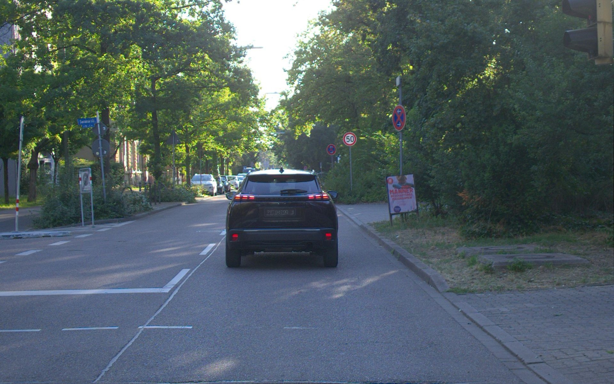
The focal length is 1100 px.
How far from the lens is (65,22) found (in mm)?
36186

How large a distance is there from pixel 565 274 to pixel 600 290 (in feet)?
4.22

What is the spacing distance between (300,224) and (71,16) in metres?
21.9

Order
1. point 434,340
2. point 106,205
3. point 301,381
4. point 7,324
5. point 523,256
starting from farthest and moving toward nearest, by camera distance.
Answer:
point 106,205, point 523,256, point 7,324, point 434,340, point 301,381

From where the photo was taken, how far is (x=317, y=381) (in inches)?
319

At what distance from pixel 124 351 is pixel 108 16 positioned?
1111 inches

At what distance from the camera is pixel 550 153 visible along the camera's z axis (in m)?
17.9

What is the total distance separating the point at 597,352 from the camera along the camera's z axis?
910 centimetres

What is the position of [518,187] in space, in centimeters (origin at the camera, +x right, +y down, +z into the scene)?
(400, -1, 2048)

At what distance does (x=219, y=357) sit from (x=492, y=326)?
3.13 m

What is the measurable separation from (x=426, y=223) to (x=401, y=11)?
20.4 feet

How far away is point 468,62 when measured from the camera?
66.6 feet

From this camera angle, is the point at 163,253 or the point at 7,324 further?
the point at 163,253

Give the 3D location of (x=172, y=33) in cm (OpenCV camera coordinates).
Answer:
(-455, -528, 3765)

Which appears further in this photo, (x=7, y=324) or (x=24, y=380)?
(x=7, y=324)

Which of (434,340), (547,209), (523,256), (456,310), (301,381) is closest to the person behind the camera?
(301,381)

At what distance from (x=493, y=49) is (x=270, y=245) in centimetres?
747

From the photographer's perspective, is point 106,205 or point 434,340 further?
point 106,205

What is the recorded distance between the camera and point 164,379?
819 centimetres

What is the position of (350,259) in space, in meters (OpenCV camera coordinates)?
(0.80, 1.23, 19.11)

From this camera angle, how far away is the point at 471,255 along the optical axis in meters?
17.0

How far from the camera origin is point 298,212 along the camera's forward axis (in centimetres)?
1620

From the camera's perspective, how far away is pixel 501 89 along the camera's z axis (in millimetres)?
20755
